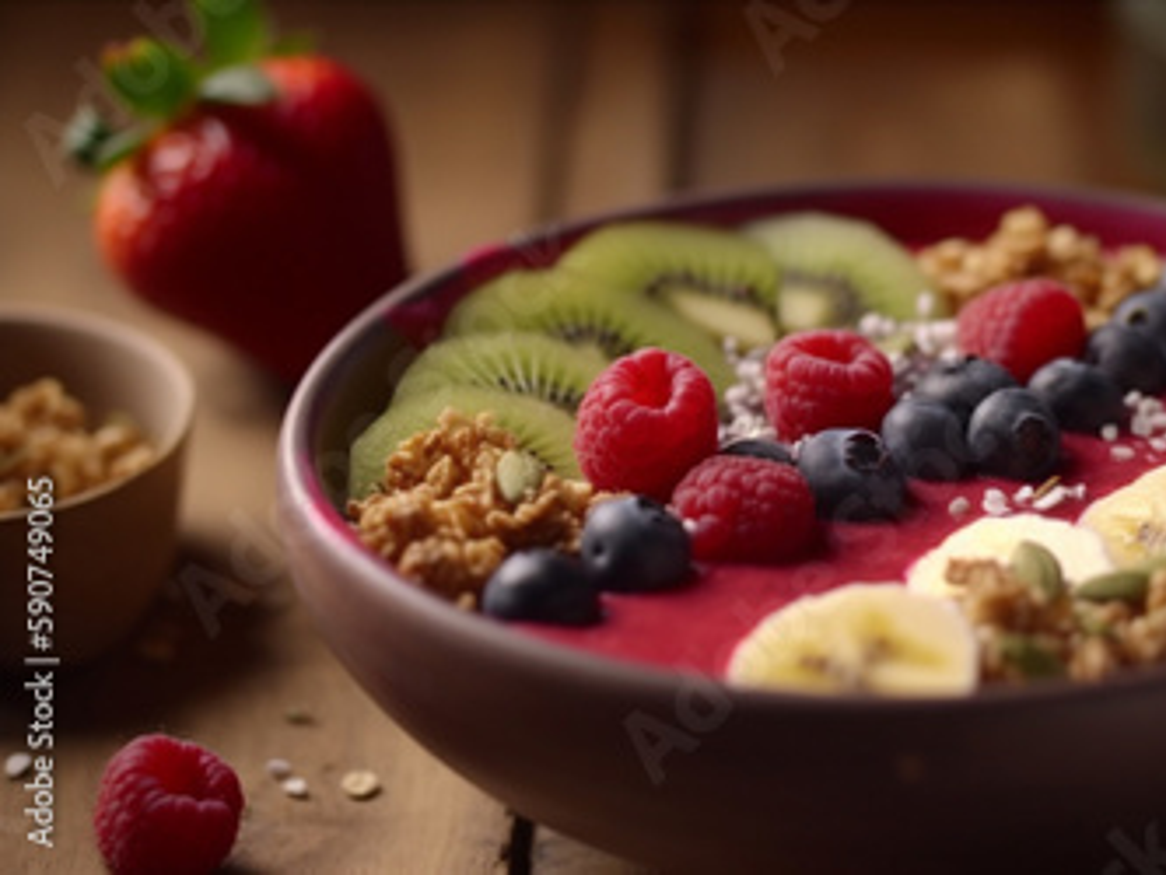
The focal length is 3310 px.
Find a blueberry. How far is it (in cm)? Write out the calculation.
Location: (540, 589)
Endpoints: (488, 582), (600, 596)
Span in pixels = √((600 - 488)² + (596 - 582)²) = 113 px
True span ≈ 1.3 cm
Depth = focal length · true span / span in pixels = 3310 · 1.3 / 113 = 38.1 cm
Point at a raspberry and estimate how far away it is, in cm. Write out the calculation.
Location: (646, 425)
Endpoints: (590, 481), (698, 369)
Span in pixels = √((698 - 590)² + (481 - 369)²) = 156 px
True span ≈ 2.0 cm
Depth = focal length · true span / span in pixels = 3310 · 2.0 / 156 = 42.4 cm
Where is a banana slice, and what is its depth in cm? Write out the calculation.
Location: (863, 645)
Endpoints: (730, 656), (975, 642)
Span in pixels = √((975 - 730)² + (656 - 642)²) = 245 px
True span ≈ 2.8 cm
Depth = focal length · true span / span in pixels = 3310 · 2.8 / 245 = 37.8 cm
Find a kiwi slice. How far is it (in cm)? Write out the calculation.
Location: (586, 320)
Endpoints: (463, 299), (723, 351)
Span in pixels = √((723 - 463)² + (351 - 299)²) = 265 px
True span ≈ 3.8 cm
Depth = focal length · true span / span in pixels = 3310 · 3.8 / 265 = 47.5 cm
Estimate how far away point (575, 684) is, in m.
0.37
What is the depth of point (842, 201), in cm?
51.0
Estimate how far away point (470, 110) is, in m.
0.64
